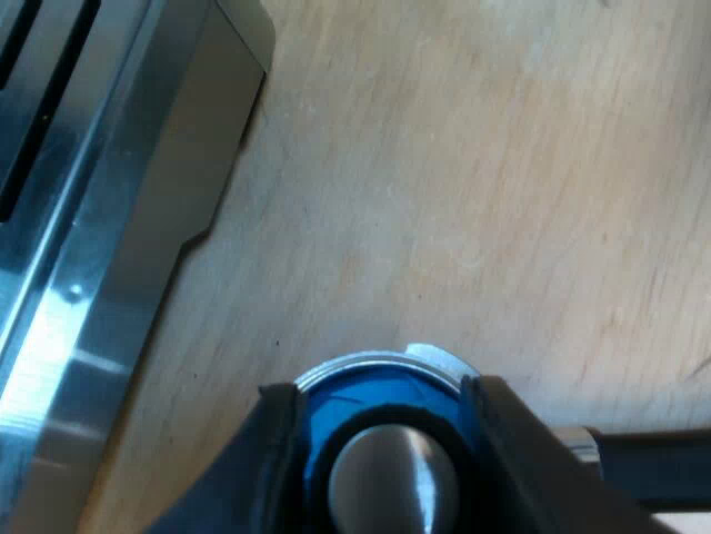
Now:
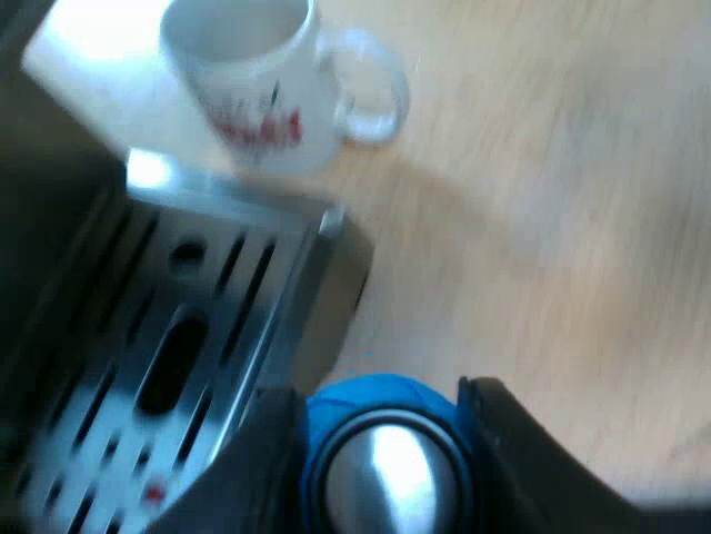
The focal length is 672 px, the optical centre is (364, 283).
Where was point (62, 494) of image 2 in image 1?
out of view
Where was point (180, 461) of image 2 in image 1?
out of view
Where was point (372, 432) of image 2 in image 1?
moved
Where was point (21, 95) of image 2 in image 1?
out of view
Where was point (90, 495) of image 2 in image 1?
out of view
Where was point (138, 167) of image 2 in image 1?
out of view
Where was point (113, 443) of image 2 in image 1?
out of view
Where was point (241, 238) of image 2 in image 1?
out of view
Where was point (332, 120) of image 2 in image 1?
out of view
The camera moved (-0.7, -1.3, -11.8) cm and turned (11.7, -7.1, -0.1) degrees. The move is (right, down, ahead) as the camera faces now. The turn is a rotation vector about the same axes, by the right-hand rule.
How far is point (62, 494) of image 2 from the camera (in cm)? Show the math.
In image 1: out of view, so can't triangulate
Depth by eye ≈ 28.1 cm
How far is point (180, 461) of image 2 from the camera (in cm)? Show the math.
In image 1: out of view, so can't triangulate
Depth by eye ≈ 28.0 cm
